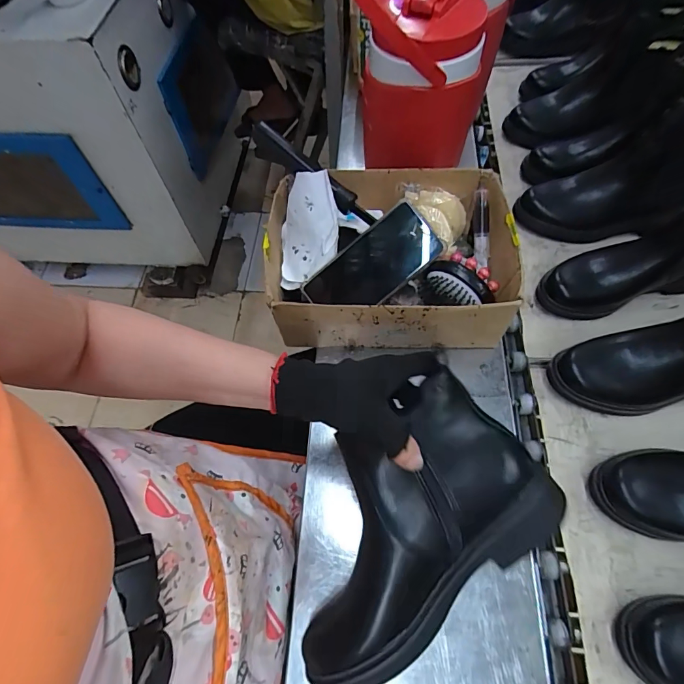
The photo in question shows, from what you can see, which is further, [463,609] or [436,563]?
[463,609]

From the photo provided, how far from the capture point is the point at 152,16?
0.96 m

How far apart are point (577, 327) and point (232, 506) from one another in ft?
1.56

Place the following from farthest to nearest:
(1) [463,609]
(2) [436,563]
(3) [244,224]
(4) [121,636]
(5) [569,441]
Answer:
(3) [244,224]
(5) [569,441]
(1) [463,609]
(2) [436,563]
(4) [121,636]

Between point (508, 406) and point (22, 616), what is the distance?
44.2 cm

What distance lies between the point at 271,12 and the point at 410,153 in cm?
55.9

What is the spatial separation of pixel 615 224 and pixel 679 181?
0.08 meters

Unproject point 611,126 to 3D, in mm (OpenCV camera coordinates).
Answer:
(394, -314, 586)

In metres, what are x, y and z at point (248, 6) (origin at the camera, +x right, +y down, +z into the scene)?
(-0.204, -0.733, 0.875)

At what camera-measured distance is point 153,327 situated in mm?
325

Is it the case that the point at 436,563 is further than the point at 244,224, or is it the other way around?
the point at 244,224

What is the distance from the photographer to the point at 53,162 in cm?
101.9

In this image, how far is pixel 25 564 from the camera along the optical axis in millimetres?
149

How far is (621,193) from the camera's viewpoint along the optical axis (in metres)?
0.56

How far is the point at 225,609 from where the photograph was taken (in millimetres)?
290

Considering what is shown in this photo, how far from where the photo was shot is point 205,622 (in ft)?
0.91

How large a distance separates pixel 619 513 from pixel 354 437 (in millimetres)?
312

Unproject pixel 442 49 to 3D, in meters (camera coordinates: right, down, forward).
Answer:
(0.105, -0.307, 0.421)

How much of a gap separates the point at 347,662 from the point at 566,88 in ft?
2.73

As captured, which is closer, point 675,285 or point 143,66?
point 675,285

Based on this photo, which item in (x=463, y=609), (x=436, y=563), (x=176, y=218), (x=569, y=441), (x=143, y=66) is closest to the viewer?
(x=436, y=563)

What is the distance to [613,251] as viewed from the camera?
52.9cm

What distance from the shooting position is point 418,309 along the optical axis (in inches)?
16.07
